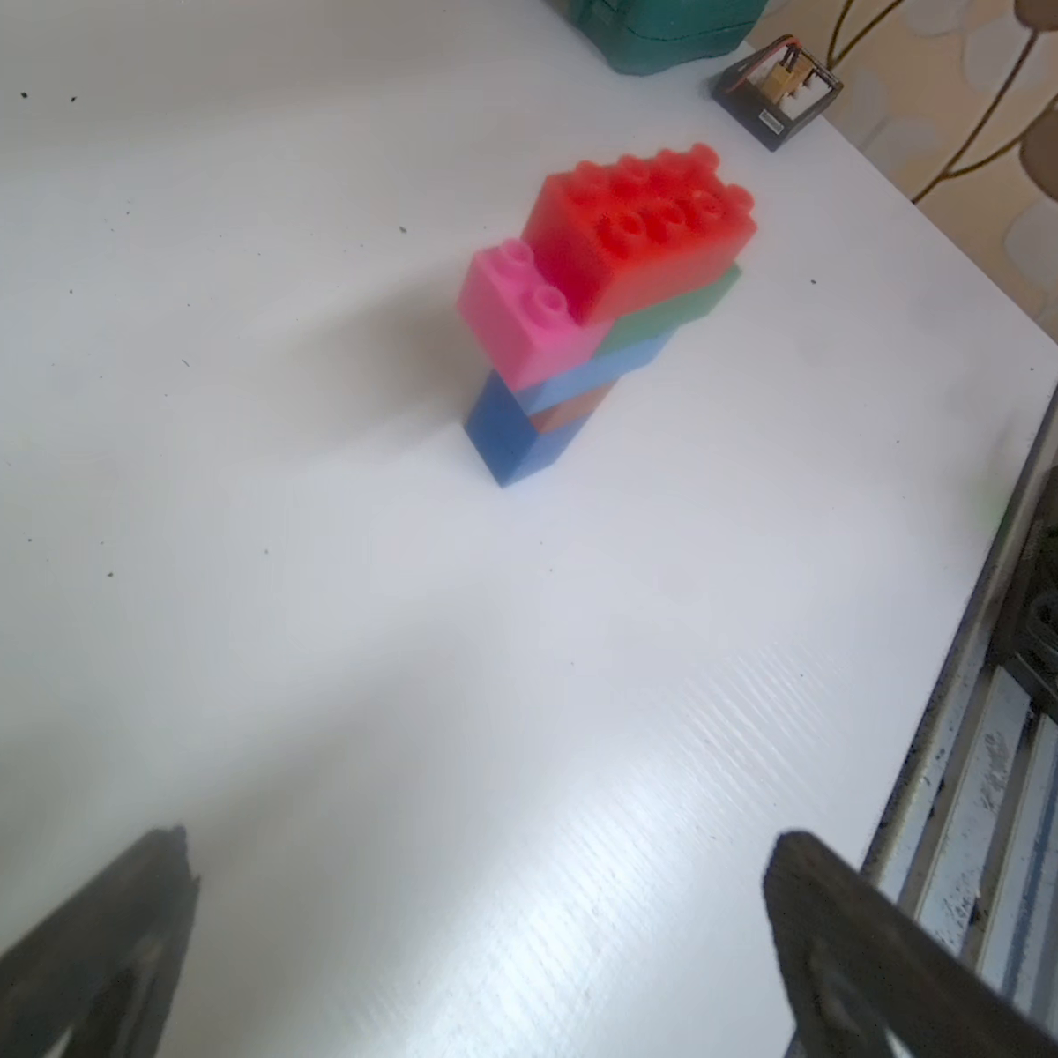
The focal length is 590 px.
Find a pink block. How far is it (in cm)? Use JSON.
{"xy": [515, 310], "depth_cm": 16.6}
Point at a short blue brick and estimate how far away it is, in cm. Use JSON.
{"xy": [515, 450], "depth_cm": 22.7}
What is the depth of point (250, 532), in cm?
20.0
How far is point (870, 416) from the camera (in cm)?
34.8
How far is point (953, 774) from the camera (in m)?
0.259
